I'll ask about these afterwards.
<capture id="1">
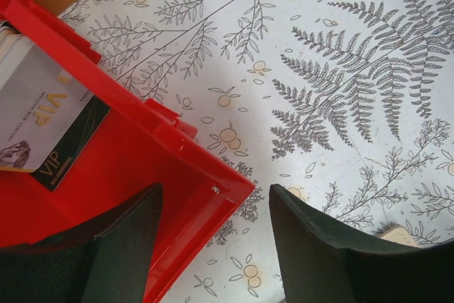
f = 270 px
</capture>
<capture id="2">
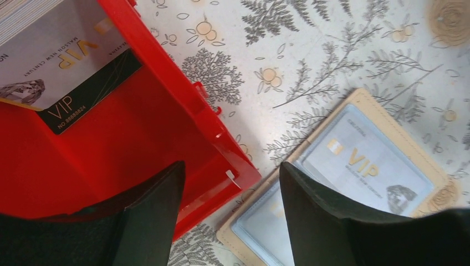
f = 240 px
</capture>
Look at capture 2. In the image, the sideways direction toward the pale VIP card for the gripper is right.
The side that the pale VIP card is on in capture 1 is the left.
